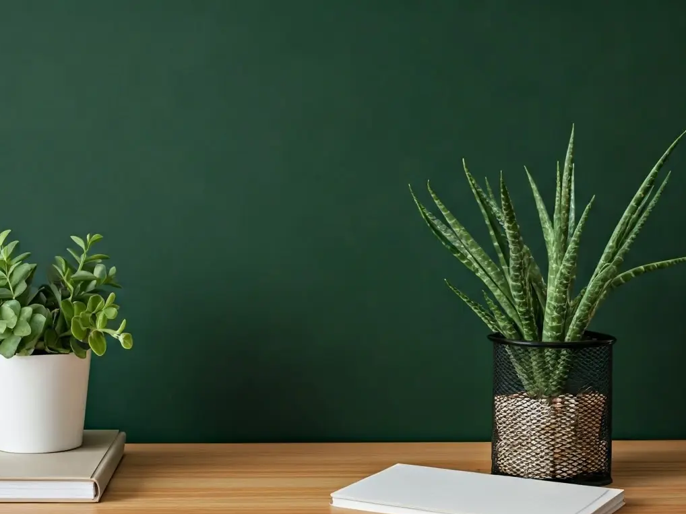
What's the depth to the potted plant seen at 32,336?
100.7 centimetres
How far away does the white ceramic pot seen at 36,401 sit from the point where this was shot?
101.3 centimetres
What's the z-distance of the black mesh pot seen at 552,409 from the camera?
99.6 centimetres
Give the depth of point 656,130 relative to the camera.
116.6 centimetres
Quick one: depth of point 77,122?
115.2 centimetres
